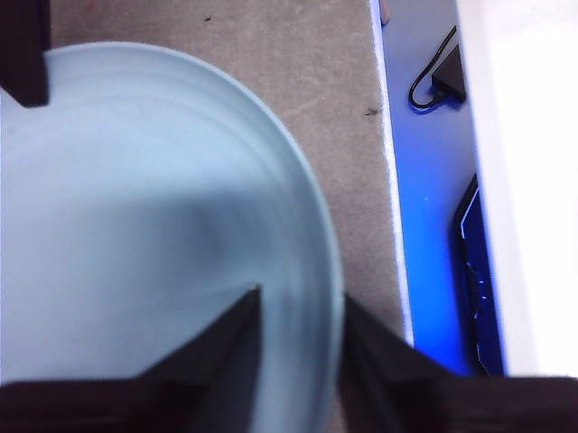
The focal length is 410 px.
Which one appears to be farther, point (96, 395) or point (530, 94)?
point (530, 94)

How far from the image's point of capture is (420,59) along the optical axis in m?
1.001

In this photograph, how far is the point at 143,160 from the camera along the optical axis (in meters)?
0.158

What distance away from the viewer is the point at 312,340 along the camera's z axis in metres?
0.130

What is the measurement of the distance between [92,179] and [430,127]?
0.911m

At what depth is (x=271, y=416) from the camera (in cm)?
12.8

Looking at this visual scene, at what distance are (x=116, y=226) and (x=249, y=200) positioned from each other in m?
0.054

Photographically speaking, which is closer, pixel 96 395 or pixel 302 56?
pixel 96 395

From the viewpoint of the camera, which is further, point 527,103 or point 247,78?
point 247,78

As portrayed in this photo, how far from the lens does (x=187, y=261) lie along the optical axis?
15.6cm

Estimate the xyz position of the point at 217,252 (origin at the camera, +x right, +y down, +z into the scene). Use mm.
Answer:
(-30, 13, 154)

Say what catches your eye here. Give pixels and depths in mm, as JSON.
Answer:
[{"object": "plate", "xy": [136, 225], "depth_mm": 159}]

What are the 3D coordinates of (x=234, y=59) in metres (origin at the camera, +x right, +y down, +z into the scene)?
(-0.047, -0.122, 0.316)

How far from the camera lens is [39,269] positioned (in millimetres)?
155

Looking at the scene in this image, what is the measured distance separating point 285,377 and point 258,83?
0.764ft

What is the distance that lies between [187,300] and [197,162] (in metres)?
0.052

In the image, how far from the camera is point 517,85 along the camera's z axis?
0.803ft

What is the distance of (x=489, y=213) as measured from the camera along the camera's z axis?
0.239m
